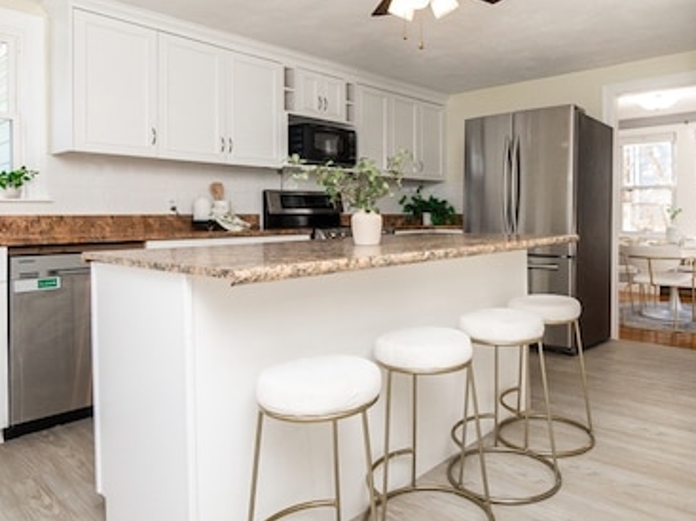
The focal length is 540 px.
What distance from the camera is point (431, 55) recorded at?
14.0 feet

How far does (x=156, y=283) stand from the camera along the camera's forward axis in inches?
64.4

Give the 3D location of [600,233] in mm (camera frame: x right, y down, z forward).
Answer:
(2165, -233, 4429)

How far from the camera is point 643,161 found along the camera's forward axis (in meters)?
7.47

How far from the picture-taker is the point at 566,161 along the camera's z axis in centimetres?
401

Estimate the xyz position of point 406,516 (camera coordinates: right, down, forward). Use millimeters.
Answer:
(226, 934, 2052)

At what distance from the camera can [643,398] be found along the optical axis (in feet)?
10.3

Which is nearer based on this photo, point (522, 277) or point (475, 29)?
point (522, 277)

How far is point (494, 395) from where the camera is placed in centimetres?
275

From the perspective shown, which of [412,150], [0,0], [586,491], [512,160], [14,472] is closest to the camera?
[586,491]

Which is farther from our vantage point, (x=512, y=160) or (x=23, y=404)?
(x=512, y=160)

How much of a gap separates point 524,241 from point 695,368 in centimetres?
232

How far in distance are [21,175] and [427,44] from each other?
9.37ft

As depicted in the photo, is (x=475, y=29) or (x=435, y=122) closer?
(x=475, y=29)

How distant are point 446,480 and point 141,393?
1.29 metres

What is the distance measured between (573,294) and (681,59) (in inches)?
83.0

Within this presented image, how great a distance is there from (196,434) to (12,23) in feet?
9.84

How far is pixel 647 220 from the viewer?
7.36m

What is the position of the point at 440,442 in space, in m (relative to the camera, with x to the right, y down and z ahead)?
(0.42, 0.80, 2.44)

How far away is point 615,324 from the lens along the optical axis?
4.66 meters

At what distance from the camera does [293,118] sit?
434cm

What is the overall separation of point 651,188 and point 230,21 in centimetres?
642

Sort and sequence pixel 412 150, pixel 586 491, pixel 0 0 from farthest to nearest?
pixel 412 150 → pixel 0 0 → pixel 586 491
